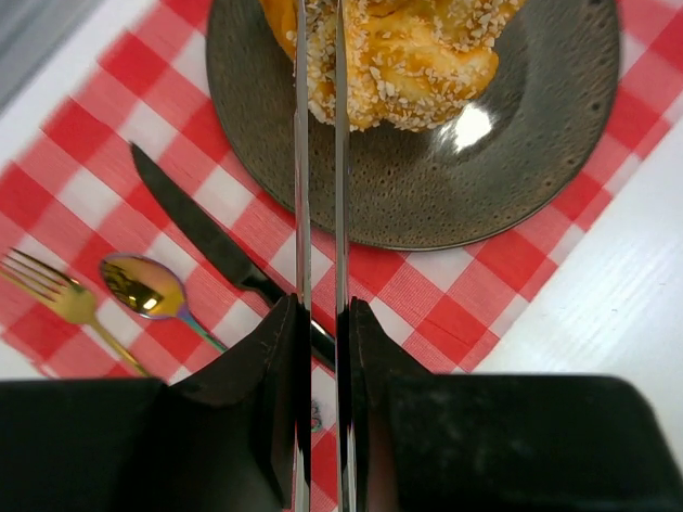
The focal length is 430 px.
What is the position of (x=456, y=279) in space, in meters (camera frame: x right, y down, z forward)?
(0.071, 0.014, 0.259)

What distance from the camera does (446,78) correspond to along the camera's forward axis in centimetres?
15.3

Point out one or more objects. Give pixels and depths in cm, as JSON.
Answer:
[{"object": "plate", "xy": [538, 158], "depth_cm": 24.9}, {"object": "cloth", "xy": [87, 141], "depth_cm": 27.0}]

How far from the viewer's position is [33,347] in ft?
0.882

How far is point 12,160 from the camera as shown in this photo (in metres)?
0.272

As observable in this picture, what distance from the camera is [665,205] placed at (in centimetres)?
26.3

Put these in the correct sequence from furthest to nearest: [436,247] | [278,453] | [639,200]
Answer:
[639,200], [436,247], [278,453]

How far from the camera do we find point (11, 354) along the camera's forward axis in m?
0.270

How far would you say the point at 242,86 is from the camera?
0.840 feet

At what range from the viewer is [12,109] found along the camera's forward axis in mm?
274

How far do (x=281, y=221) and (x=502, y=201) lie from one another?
13.3 centimetres

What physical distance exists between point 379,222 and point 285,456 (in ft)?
0.578

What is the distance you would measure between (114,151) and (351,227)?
16.0 cm

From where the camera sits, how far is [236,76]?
0.839ft

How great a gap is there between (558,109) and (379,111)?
0.145m

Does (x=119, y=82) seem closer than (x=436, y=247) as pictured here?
No

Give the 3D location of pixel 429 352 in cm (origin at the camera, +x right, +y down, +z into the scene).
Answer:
(5.4, 5.9, 26.0)

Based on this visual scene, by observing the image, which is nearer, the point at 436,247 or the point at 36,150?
the point at 436,247
